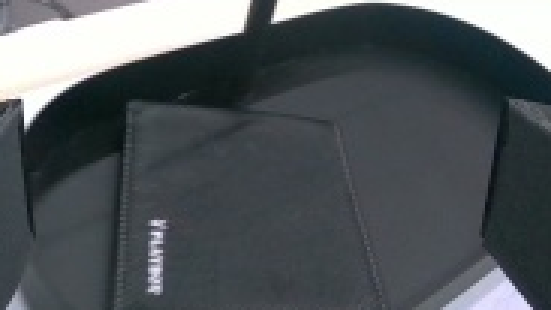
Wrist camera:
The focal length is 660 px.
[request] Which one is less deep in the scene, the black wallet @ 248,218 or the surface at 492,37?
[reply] the black wallet @ 248,218
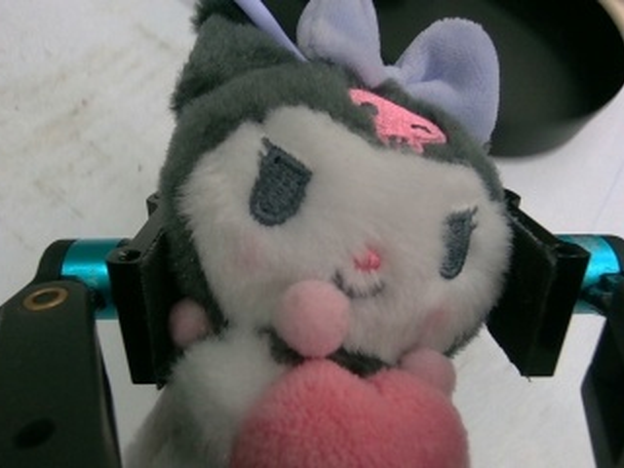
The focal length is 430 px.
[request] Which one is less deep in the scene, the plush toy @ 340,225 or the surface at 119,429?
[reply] the plush toy @ 340,225
